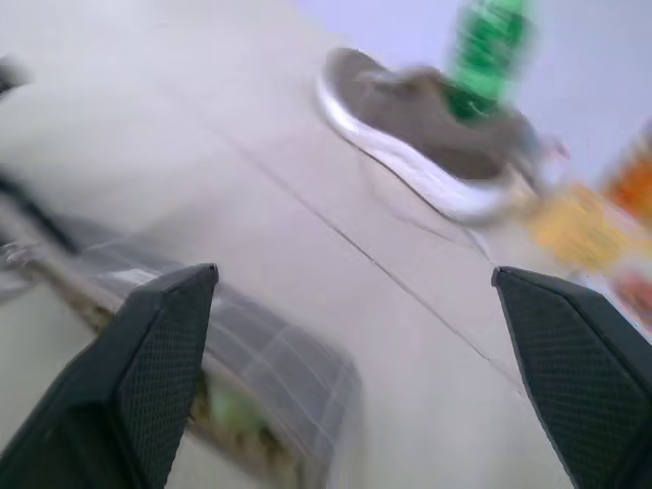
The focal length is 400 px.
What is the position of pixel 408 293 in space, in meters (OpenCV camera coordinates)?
(0.071, 0.041, 0.333)

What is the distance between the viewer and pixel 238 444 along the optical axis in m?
0.212

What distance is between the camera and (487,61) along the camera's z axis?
36.0cm

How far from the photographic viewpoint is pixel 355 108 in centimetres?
45.0

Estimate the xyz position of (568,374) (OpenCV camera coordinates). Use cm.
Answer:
(4.4, 2.3, 7.2)

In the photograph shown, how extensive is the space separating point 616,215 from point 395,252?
23.9 centimetres

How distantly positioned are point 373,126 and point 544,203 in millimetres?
212

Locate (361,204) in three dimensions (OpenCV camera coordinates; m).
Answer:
(0.038, -0.040, 0.394)

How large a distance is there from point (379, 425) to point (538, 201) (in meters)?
0.353

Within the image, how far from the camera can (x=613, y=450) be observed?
0.062m

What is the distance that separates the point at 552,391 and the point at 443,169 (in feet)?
1.161

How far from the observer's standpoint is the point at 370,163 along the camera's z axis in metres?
0.445

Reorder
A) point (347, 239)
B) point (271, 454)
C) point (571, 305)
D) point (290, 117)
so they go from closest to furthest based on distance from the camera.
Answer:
point (571, 305)
point (271, 454)
point (347, 239)
point (290, 117)

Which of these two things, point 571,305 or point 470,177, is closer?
point 571,305

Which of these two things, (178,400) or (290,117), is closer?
(178,400)

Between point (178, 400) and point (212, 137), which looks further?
point (212, 137)

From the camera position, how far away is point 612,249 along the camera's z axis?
40.2 cm

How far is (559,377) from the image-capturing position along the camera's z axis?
7.5 centimetres

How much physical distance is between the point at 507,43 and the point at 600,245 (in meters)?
0.223

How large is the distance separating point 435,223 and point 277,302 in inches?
7.85

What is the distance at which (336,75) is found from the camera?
0.476m

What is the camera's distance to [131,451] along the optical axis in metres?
0.060

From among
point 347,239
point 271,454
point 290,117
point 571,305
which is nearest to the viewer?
point 571,305
